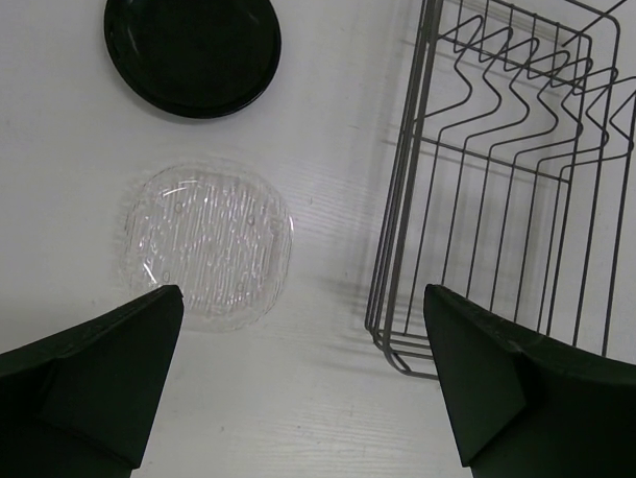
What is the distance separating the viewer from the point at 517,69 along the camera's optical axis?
45.5cm

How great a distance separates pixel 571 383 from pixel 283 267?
0.328 meters

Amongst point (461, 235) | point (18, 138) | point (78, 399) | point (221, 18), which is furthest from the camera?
point (461, 235)

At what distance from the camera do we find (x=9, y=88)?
1.099 feet

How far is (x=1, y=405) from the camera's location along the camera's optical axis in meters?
0.065

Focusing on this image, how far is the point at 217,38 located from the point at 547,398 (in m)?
0.387

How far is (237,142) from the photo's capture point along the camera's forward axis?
1.242 feet

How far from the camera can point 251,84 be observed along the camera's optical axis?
1.215 ft

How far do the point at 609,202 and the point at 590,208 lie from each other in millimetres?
30

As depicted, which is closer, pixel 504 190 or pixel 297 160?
pixel 297 160

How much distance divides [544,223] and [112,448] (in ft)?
1.548

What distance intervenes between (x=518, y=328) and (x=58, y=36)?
41.3 centimetres

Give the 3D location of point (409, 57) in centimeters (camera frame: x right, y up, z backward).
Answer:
(9.5, 18.8, -42.6)

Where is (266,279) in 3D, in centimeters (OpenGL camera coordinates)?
(-4.8, -3.7, -37.9)

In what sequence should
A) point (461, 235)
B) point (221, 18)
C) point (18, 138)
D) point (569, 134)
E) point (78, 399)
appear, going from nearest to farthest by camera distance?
point (78, 399)
point (18, 138)
point (221, 18)
point (461, 235)
point (569, 134)

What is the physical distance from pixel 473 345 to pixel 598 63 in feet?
1.760

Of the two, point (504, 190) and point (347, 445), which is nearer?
point (347, 445)

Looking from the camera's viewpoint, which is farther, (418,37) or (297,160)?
(418,37)

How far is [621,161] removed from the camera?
0.489 meters

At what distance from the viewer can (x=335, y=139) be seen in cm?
40.2

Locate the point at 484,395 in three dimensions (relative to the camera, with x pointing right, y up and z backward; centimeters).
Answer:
(4.0, -3.8, -9.8)

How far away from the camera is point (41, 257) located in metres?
0.335

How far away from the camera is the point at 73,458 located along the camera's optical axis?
0.083 meters
